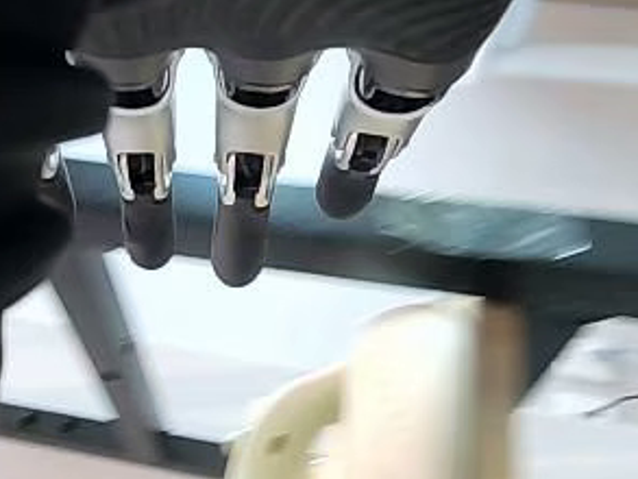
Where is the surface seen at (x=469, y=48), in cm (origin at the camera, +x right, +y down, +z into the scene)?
(1.8, -2.4, 8.8)

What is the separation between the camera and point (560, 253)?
23.7 cm

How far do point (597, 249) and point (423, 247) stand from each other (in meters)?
0.06

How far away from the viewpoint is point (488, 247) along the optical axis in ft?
0.78

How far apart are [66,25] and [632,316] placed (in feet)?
0.73

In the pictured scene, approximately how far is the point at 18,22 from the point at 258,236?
0.12m

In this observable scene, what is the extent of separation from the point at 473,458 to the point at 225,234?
12.0 cm

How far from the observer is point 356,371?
0.755 ft

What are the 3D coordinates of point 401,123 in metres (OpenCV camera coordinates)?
(0.015, -0.022, 0.133)

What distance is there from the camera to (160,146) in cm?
13.3

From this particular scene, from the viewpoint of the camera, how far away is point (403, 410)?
220 millimetres

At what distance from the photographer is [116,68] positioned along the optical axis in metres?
0.09

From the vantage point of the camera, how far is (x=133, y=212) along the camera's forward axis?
6.09 inches

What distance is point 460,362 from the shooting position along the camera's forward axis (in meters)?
0.22

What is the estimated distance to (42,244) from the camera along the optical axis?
0.189 feet

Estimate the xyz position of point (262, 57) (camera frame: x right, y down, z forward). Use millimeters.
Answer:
(-7, -22, 81)
